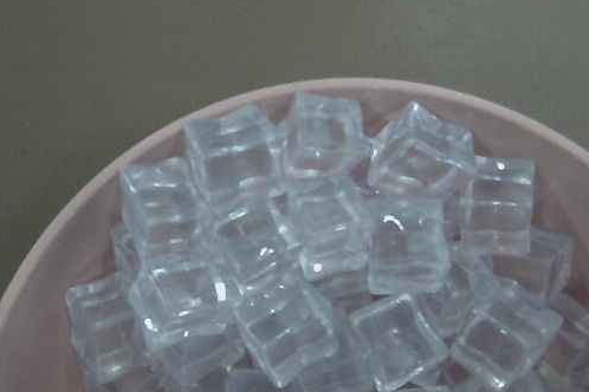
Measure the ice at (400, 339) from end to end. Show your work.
Physical size ≈ 2.6 cm
Opposite edges: (383, 300), (415, 375)
Size in the image = √((415 − 383)² + (375 − 300)²) = 82 px
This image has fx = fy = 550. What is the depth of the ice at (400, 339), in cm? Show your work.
Distance = focal length × physical size ÷ size in the image = 550 × 2.6 ÷ 82 = 17.4 cm
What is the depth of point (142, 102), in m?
0.269
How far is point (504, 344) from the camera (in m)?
0.165
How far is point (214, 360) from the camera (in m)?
0.168
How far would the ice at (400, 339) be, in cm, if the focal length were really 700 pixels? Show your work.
Distance = focal length × physical size ÷ size in the image = 700 × 2.6 ÷ 82 = 22.2 cm
